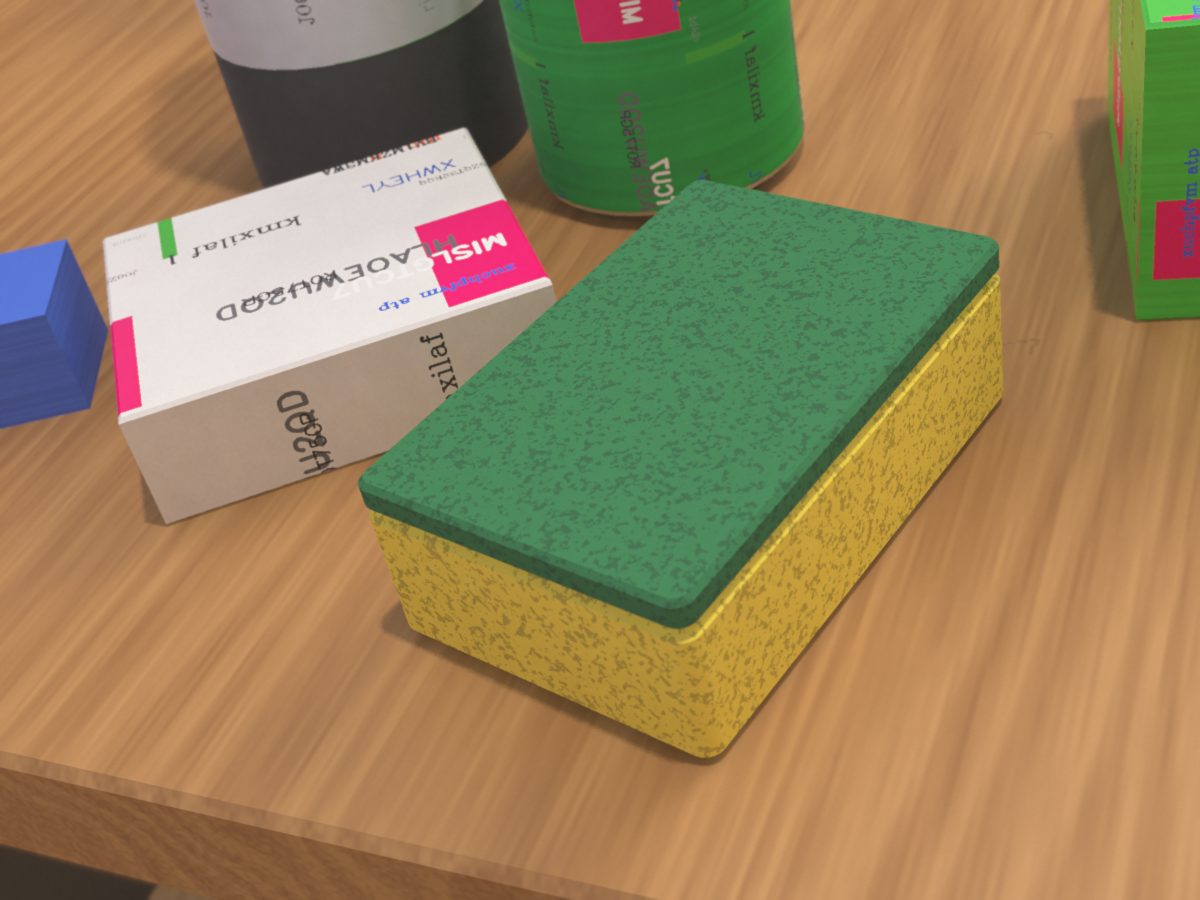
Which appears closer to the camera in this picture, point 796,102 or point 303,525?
point 303,525

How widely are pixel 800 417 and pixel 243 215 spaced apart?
160 millimetres

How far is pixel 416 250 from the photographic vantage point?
0.325 meters

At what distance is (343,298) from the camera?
315 mm

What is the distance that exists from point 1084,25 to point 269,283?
22.2 cm

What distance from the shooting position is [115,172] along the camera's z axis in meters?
0.445

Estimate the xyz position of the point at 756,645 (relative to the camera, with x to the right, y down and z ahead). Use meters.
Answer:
(0.024, 0.030, 0.240)

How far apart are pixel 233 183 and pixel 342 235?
0.103 m

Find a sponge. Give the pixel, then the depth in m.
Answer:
[693,454], 0.244 m

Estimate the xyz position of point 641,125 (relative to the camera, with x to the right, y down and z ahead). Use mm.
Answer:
(9, -72, 349)

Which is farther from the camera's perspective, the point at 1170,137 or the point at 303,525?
the point at 303,525

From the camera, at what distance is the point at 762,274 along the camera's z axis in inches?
11.00

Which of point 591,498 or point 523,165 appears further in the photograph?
point 523,165

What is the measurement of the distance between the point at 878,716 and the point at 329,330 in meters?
0.132

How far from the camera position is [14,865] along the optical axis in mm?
1093

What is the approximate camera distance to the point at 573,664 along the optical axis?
246 mm

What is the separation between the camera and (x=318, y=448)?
312 millimetres

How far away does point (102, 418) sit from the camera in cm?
34.7
